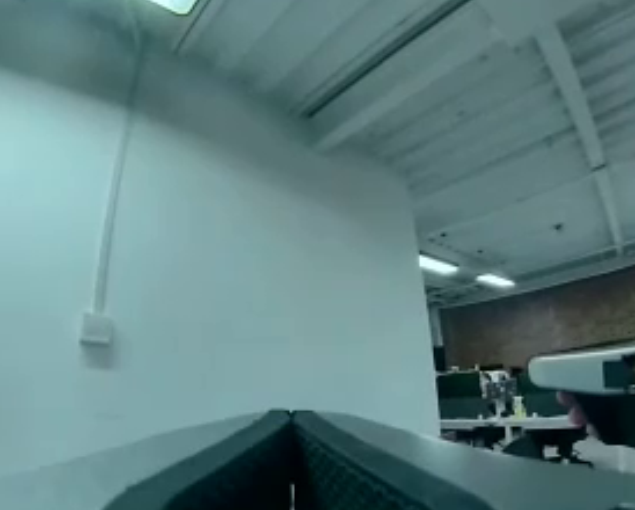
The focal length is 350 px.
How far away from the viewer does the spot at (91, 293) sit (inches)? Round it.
About 38 in from the camera.

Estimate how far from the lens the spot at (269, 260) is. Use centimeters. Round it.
It's about 151 cm away.

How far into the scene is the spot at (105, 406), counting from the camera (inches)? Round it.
The depth is 36 in.

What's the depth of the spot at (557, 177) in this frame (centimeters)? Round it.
Around 282 cm.

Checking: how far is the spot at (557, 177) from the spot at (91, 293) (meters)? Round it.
The distance is about 3.53 m.

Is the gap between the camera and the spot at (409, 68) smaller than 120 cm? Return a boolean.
False

